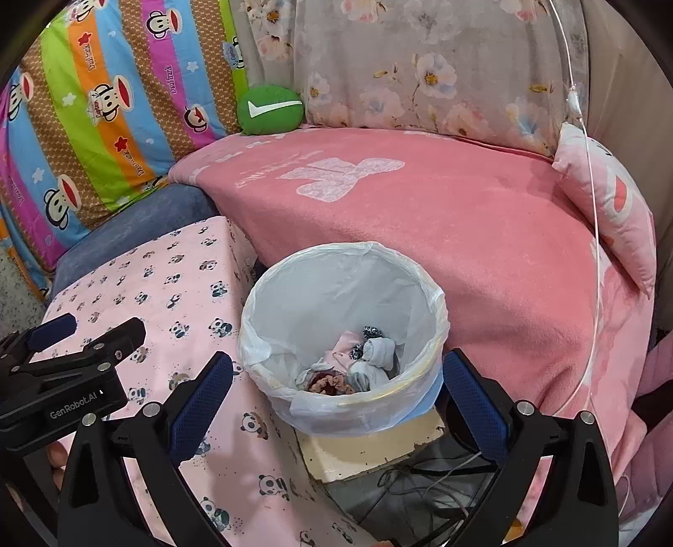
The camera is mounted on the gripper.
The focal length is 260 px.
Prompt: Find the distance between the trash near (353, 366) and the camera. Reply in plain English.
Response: About 425 mm from the camera.

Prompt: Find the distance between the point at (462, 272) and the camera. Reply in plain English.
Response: About 297 mm from the camera.

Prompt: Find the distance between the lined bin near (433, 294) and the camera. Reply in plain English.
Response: About 292 mm from the camera.

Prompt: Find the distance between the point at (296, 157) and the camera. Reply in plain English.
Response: About 686 mm from the camera.

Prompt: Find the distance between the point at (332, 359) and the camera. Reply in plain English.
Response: About 452 mm from the camera.

